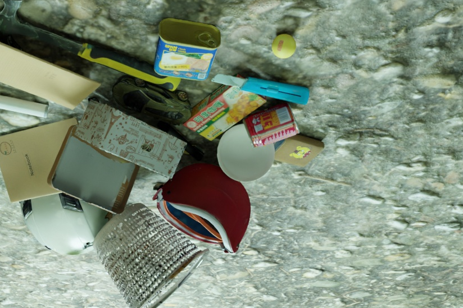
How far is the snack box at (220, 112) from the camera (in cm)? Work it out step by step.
Edge pixels: (184, 125), (265, 100)
Real span across the view ~ 16.5 cm
Span in pixels = sqrt((265 - 184)**2 + (125 - 100)**2) = 85 px
Focal length ~ 520 px
Depth = focal length * real span / span in pixels = 520 * 16.5 / 85 = 100.9 cm
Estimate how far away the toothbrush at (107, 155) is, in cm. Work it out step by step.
Edge pixels: (90, 96), (121, 163)
Real span across the view ~ 15.0 cm
Span in pixels = sqrt((121 - 90)**2 + (163 - 96)**2) = 74 px
Depth = focal length * real span / span in pixels = 520 * 15.0 / 74 = 105.4 cm
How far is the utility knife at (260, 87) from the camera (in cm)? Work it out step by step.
Edge pixels: (213, 77), (308, 96)
Real span across the view ~ 17.7 cm
Span in pixels = sqrt((308 - 213)**2 + (96 - 77)**2) = 97 px
Depth = focal length * real span / span in pixels = 520 * 17.7 / 97 = 94.9 cm
